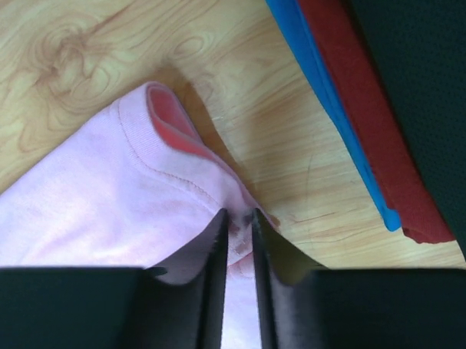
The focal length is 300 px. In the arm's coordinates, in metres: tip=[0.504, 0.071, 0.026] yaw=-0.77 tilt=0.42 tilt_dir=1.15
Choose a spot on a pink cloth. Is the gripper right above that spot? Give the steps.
Pink cloth: at (132, 187)
Going straight down, the gripper lands at: (240, 217)
Error right in the picture ≈ -0.054 m
Error up in the picture ≈ 0.015 m
Picture right, in the arm's axes = (cos(yaw), sin(yaw)) = (cos(-0.77), sin(-0.77)) = (0.718, -0.696)
Picture up, in the arm's axes = (-sin(yaw), cos(yaw)) = (0.696, 0.718)
Move = error right · picture right + error up · picture up = -0.054 · (0.718, -0.696) + 0.015 · (0.696, 0.718) = (-0.028, 0.048) m
Goal = tip + move = (0.504, 0.071) + (-0.028, 0.048) = (0.476, 0.119) m
Distance to move = √((-0.028)² + 0.048²) = 0.056 m
Lined up (within 0.02 m)? 0.056 ≥ 0.02, so no
